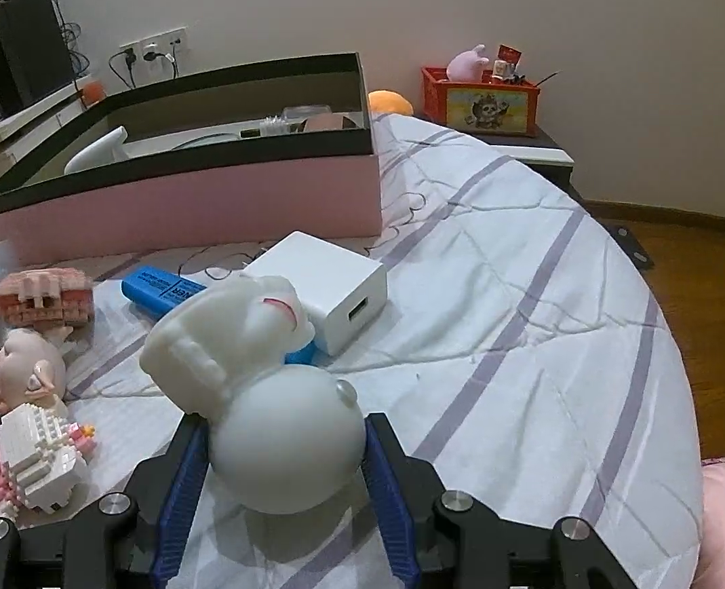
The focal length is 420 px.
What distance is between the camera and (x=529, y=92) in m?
1.046

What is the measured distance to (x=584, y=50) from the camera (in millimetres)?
1124

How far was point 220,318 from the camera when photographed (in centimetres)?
10.6

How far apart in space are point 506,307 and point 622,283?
0.240 ft

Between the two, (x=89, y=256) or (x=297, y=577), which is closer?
(x=297, y=577)

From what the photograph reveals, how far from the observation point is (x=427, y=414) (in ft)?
0.445

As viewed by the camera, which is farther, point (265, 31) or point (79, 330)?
point (265, 31)

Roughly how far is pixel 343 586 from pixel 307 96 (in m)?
0.390

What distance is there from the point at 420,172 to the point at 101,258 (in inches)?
8.32

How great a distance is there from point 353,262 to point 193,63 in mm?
1319

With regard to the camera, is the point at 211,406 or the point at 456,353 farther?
the point at 456,353

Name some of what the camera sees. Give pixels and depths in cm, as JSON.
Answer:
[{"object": "bed", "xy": [528, 329], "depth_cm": 16.2}, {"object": "white figurine", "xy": [264, 391], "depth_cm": 10.0}]

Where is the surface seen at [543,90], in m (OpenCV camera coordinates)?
(0.655, -0.697, 1.233)

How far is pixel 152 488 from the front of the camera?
7.1 centimetres

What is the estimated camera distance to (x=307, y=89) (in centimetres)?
36.8

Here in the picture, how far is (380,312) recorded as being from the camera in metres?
0.173

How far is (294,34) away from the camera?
1104 millimetres

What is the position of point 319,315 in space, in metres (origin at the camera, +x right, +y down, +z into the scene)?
(-0.015, 0.008, 0.148)
